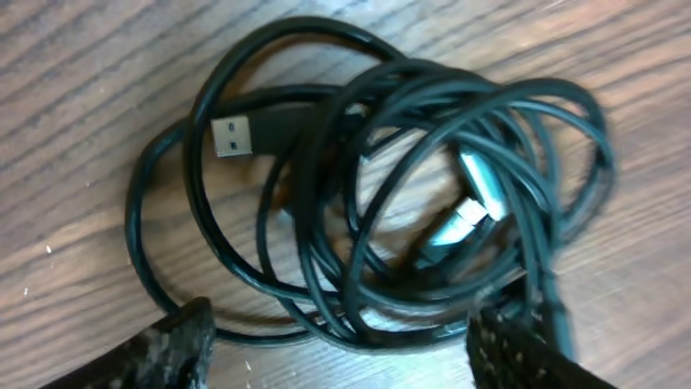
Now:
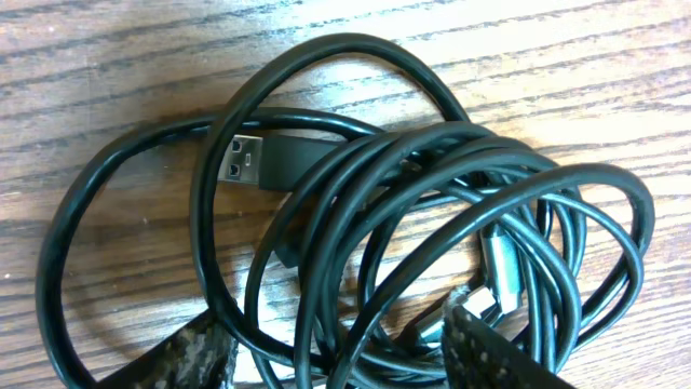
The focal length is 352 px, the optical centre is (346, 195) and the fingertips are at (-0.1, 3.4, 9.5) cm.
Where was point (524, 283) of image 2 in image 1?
[506, 192]
